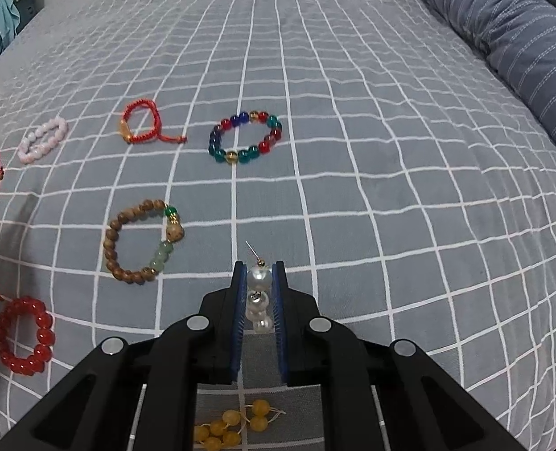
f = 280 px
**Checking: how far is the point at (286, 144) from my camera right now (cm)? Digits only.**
22.4

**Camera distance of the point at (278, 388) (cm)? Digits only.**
13.8

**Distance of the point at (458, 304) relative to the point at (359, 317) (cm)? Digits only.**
7.9

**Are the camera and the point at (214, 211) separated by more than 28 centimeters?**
no

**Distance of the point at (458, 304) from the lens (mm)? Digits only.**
161

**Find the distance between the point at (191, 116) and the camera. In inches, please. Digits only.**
9.5

